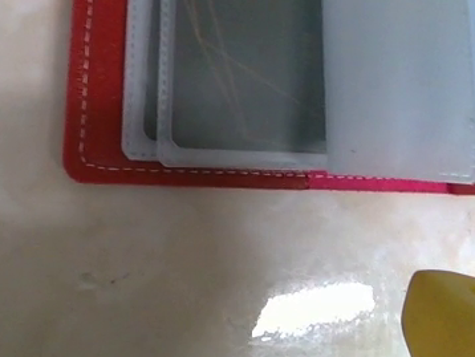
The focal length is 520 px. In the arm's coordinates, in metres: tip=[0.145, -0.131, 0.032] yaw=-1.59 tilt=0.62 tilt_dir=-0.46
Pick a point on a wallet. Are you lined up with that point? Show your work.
Wallet: pixel (425, 65)
Where the gripper would land, going straight down: (137, 267)
Error right in the image ≈ 0.069 m
Error up in the image ≈ 0.047 m
Image right, in the arm's axes = (cos(yaw), sin(yaw)) = (cos(-1.59), sin(-1.59)) = (-0.019, -1.000)
Image up, in the arm's axes = (-sin(yaw), cos(yaw)) = (1.000, -0.019)
Move = error right · image right + error up · image up = 0.069 · (-0.019, -1.000) + 0.047 · (1.000, -0.019) = (0.046, -0.070) m
New position = tip + move = (0.145, -0.131) + (0.046, -0.070) = (0.191, -0.201) m
Distance to move = √(0.046² + (-0.070)²) = 0.084 m
Lined up (within 0.02 m)? 0.084 ≥ 0.02, so no
